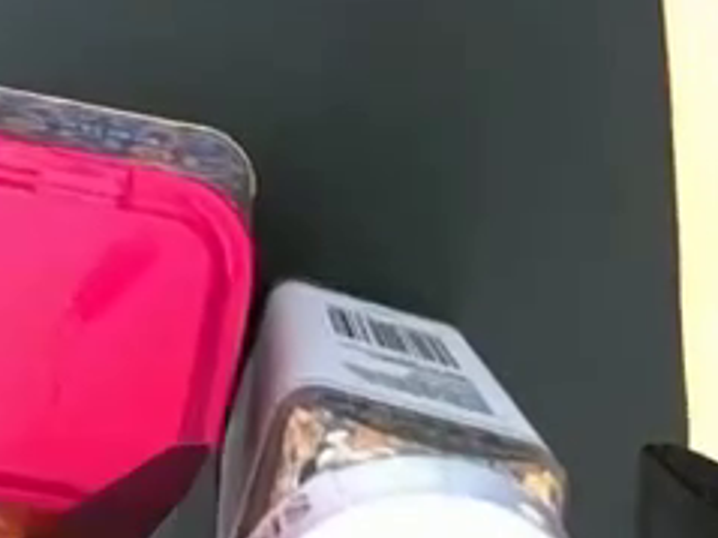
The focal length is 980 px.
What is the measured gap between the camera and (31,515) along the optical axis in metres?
0.13

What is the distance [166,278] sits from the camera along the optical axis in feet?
0.40

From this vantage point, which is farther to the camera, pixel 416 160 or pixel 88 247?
pixel 416 160

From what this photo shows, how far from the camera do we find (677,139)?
0.21 meters

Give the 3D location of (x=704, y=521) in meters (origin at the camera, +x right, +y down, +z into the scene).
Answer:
(0.032, 0.023, 0.089)

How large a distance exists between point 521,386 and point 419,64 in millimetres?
73

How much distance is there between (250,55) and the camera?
196 millimetres

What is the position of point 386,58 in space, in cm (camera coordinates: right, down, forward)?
(0.5, -4.2, 19.9)

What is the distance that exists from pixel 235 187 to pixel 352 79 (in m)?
0.04

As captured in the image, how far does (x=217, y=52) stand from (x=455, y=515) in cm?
12.7

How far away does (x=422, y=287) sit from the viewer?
0.21 meters

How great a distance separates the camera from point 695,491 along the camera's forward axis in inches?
3.58

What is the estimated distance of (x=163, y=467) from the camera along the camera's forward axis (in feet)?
0.32

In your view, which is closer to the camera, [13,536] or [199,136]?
[13,536]

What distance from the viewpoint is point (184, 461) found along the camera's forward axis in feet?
0.32

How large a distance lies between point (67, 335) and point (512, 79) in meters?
0.12

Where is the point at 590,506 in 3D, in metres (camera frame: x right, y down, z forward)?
(0.054, 0.055, 0.225)

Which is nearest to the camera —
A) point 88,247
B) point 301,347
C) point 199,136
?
point 88,247

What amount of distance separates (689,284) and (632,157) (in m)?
0.03

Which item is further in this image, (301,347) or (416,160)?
(416,160)

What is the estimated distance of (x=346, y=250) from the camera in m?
0.21

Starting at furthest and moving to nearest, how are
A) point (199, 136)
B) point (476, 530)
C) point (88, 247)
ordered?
point (199, 136) > point (88, 247) > point (476, 530)

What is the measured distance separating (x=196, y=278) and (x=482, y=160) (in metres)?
0.10
